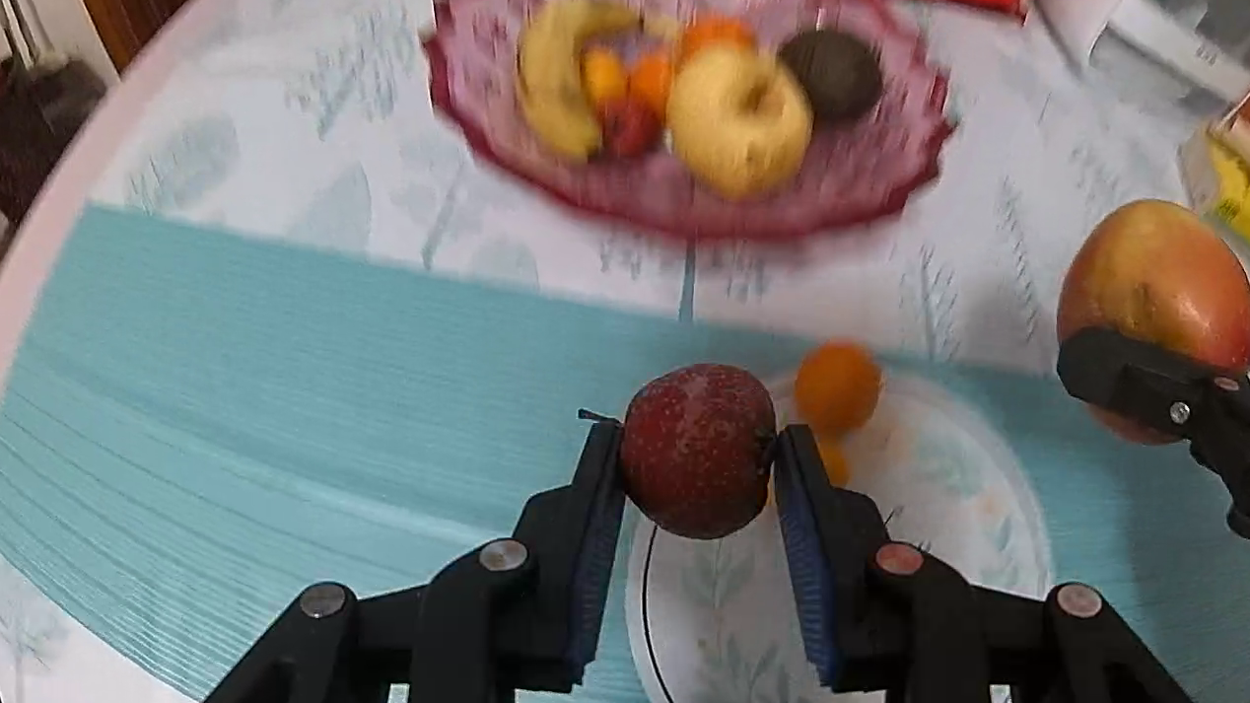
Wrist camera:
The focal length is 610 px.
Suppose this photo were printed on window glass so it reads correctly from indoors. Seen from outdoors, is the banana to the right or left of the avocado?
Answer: right
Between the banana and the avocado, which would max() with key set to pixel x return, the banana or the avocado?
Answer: the avocado
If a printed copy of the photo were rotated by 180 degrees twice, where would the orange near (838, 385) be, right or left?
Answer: right
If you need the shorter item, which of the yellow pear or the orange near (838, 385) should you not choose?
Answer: the yellow pear
